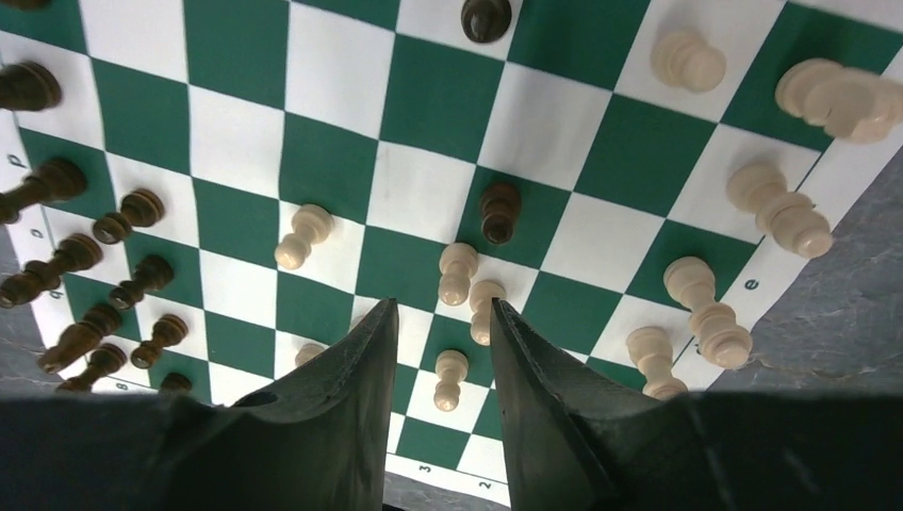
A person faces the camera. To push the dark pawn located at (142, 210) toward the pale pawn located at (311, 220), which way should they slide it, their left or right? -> left
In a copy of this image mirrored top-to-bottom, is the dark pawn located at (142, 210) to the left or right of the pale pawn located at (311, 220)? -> left
